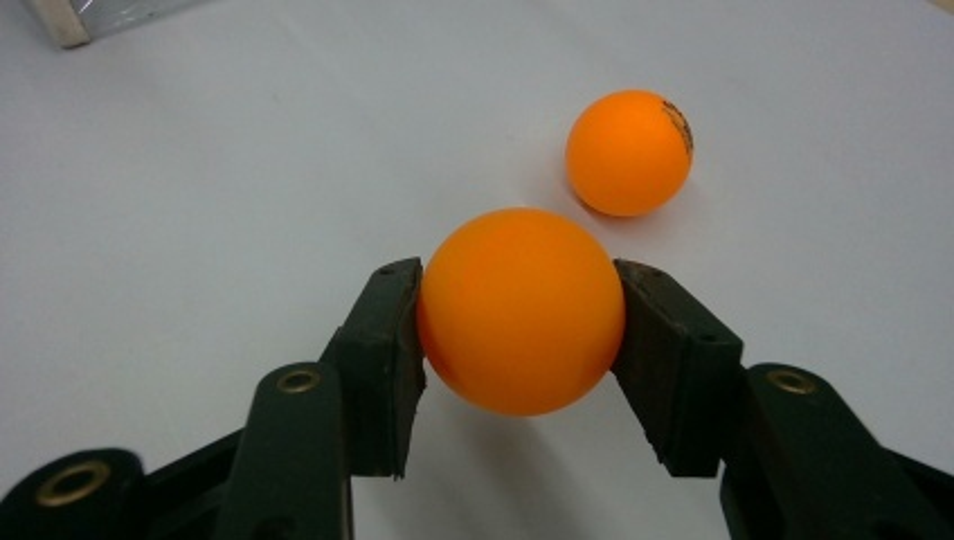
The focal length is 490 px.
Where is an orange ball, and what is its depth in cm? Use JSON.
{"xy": [520, 309], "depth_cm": 6.8}
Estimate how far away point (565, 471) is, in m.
0.13
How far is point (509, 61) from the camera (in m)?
0.21
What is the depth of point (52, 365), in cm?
13.4
